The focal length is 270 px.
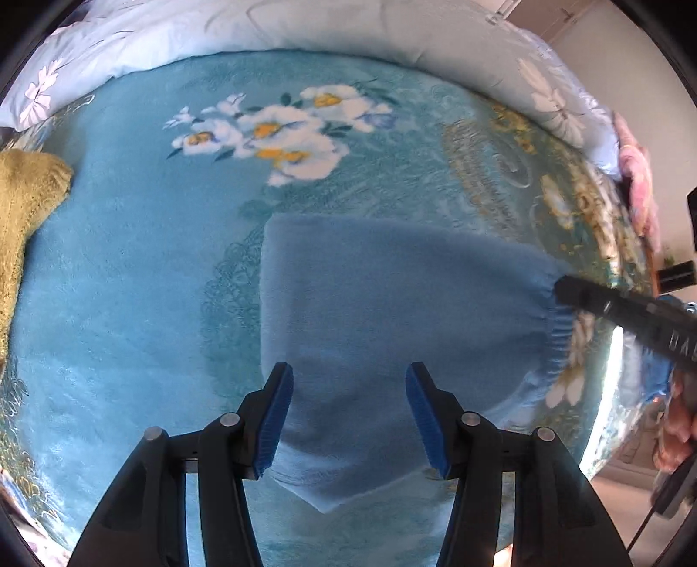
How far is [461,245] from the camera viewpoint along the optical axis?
155 mm

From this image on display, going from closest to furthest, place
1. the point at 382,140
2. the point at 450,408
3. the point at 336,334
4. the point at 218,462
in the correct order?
the point at 218,462, the point at 450,408, the point at 336,334, the point at 382,140

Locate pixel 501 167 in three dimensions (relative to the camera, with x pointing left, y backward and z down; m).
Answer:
(-0.182, -0.262, -0.157)

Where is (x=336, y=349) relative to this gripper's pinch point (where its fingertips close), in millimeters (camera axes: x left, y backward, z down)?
(7, -10, -7)

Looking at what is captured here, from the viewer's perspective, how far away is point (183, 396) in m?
0.148

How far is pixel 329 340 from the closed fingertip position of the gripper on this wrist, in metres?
0.019

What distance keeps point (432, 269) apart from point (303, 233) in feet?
0.261

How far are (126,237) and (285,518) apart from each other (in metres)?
0.249

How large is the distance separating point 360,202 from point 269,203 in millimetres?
71

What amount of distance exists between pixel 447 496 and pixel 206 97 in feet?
1.475

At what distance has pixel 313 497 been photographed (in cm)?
12.6

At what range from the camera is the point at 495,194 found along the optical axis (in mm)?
248

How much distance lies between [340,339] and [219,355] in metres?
0.086

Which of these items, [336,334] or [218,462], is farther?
[336,334]

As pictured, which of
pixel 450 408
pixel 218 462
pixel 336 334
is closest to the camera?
pixel 218 462

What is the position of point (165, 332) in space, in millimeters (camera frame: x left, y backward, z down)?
(129, -153, 25)

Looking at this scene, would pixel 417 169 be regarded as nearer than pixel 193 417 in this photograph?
No

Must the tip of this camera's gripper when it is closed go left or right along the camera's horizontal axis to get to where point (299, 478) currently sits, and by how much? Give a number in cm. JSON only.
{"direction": "left", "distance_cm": 2.9}

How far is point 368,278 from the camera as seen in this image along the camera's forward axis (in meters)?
0.149

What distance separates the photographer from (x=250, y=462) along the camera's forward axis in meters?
0.060

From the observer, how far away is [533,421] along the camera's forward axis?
8.20 inches

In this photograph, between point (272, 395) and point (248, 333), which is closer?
point (272, 395)

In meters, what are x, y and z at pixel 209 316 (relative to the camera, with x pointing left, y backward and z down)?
(0.096, -0.163, 0.014)

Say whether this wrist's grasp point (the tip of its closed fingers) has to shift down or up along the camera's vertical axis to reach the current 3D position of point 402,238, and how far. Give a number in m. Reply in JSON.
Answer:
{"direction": "up", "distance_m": 0.069}

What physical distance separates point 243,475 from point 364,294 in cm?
10.9

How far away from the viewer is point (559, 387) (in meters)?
0.224

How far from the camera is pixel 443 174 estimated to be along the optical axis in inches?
9.18
